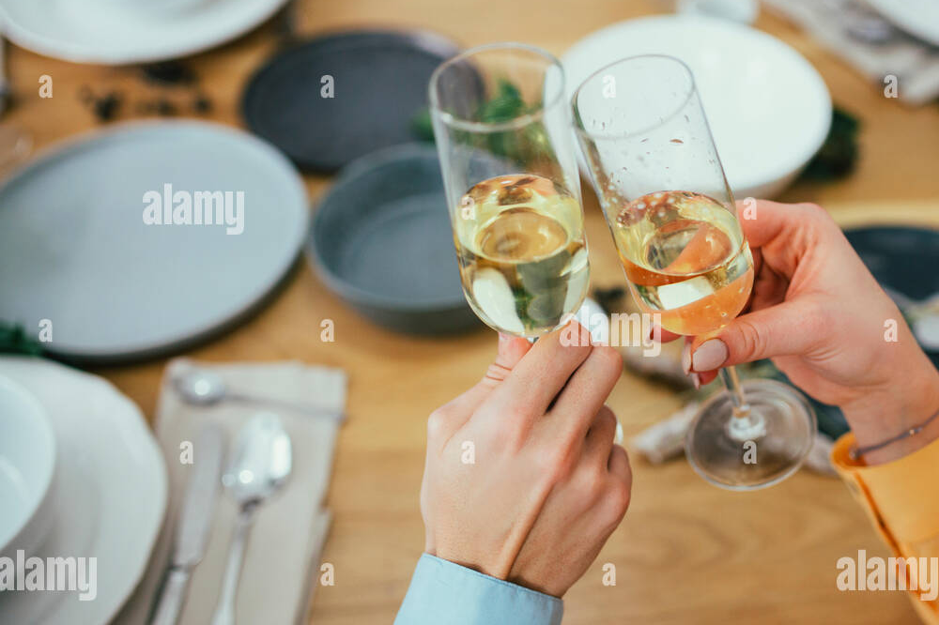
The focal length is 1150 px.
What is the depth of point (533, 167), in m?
0.56
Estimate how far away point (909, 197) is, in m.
0.93
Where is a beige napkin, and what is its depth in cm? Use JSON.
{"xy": [261, 571], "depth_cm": 69.4}
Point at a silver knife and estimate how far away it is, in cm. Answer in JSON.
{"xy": [172, 586], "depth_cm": 67.7}
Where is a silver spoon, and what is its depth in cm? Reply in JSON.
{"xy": [249, 494], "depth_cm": 72.0}
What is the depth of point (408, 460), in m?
0.76
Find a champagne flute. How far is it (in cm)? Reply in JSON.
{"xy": [686, 252], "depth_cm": 59.8}
